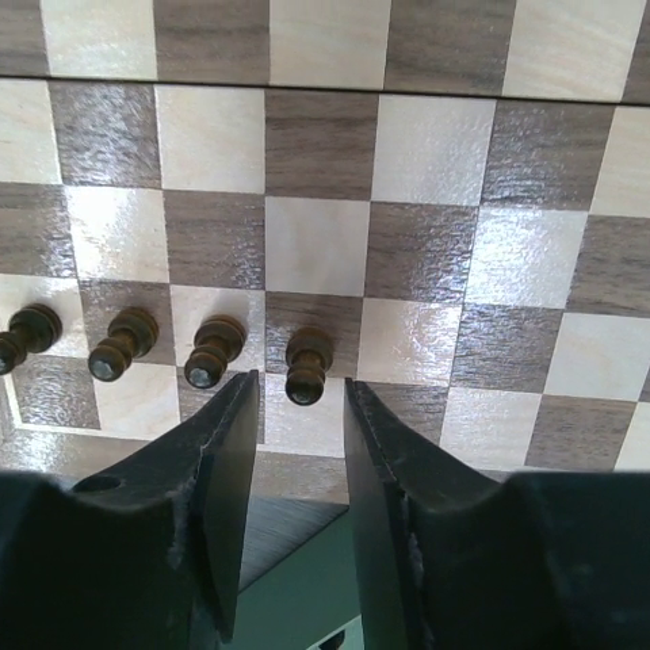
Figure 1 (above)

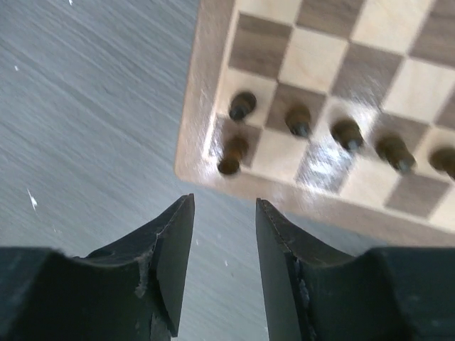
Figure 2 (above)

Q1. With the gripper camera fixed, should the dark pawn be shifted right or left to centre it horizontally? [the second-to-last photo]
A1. right

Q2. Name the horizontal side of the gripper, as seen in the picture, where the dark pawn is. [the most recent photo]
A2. right

